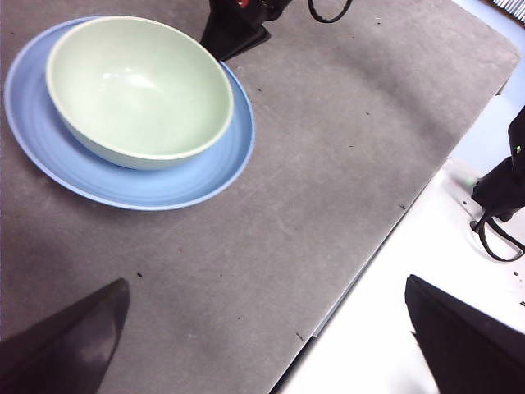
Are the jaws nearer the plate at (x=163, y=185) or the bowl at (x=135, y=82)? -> The plate
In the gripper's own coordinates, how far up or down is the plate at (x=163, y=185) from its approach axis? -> Down 4.6 cm
